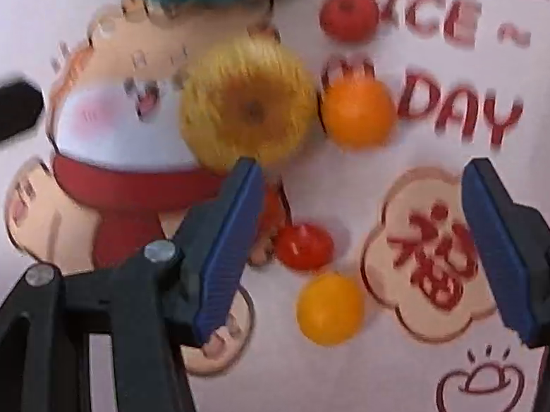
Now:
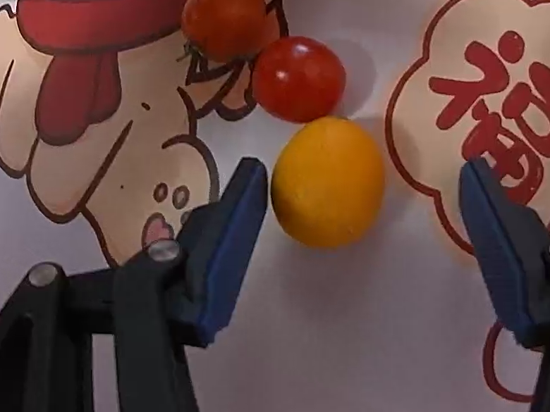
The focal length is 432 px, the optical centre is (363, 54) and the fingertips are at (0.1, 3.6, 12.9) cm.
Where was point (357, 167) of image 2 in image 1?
[346, 293]
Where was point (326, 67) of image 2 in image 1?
[320, 237]
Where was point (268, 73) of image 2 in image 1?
[285, 244]
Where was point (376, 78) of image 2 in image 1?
[352, 240]
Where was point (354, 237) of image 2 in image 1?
[349, 340]
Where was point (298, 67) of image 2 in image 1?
[305, 245]
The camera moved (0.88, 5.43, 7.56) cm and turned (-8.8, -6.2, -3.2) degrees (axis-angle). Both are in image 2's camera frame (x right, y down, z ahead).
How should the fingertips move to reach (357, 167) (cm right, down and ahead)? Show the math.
Match in image 1: (346, 293)
Lens distortion: too large to triangulate
Estimated depth ≈ 11.3 cm
Right of the camera = (x - centre x) * depth / focal length = (357 - 363) * 11.3 / 432 = -0.2 cm
Down from the camera = (y - centre y) * depth / focal length = (167 - 54) * 11.3 / 432 = 3.0 cm
Offset = (right, down, depth) - fingertips = (-0.2, 3.0, 11.3) - (0.1, 3.6, 12.9) = (-0.3, -0.6, -1.6) cm
Between the fingers? maybe
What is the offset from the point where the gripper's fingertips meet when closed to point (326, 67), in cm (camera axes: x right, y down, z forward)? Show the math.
Match in image 1: (320, 237)
Lens distortion: too large to triangulate
Estimated depth ≈ 12.8 cm
Right of the camera = (x - centre x) * depth / focal length = (326 - 363) * 12.8 / 432 = -1.1 cm
Down from the camera = (y - centre y) * depth / focal length = (67 - 54) * 12.8 / 432 = 0.4 cm
Offset = (right, down, depth) - fingertips = (-1.1, 0.4, 12.8) - (0.1, 3.6, 12.9) = (-1.2, -3.2, -0.1) cm
Between the fingers? no
